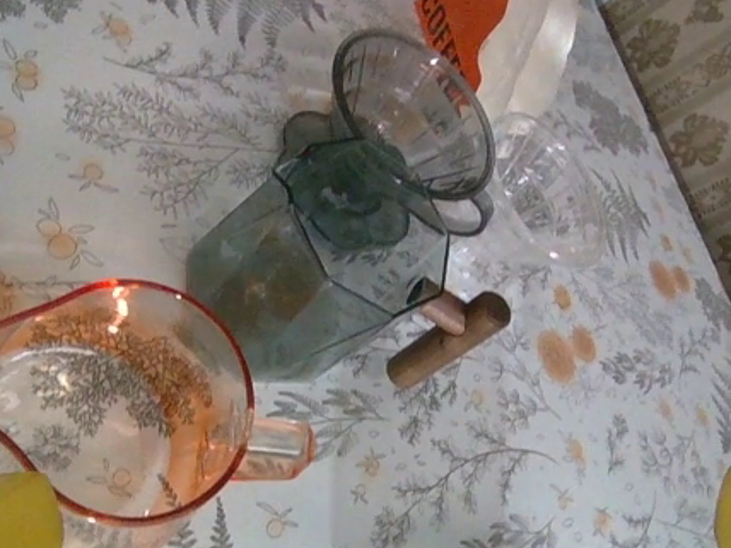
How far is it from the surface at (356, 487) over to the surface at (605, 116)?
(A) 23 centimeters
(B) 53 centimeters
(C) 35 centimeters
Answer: (B)
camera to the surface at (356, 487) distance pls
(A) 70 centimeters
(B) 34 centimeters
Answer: (B)
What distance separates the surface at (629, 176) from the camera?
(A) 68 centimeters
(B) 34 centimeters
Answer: (A)
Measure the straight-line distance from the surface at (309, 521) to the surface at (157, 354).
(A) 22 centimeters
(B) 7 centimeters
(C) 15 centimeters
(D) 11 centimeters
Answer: (D)
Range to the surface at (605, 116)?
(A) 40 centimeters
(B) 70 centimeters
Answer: (B)
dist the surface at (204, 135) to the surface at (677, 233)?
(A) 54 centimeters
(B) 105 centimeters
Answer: (A)
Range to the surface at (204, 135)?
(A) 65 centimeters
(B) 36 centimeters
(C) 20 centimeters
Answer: (B)
